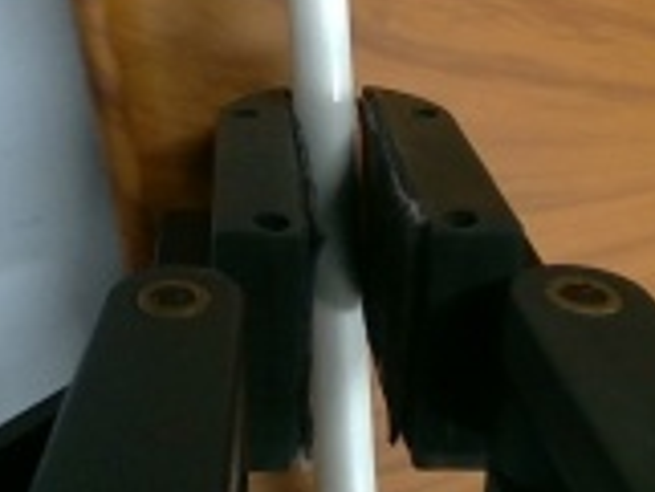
Judging by eye, the spot at 54,278 is 10.4 cm from the camera.
The estimated distance from the spot at 185,209 to the spot at 54,278 is 2.0 cm.
The spot at 506,372 and the spot at 307,298 are 1.8 cm apart.
The spot at 506,372 lies at roughly 7.8 cm from the camera.
The distance of the spot at 453,58 from the spot at 319,221 is about 4.0 cm.
Depth-wise, the spot at 453,58 exceeds the spot at 307,298 by 4.2 cm.
From the lens, the spot at 229,54 is about 10.4 cm away.
The estimated depth of the spot at 319,221 from the camera is 9.3 cm.
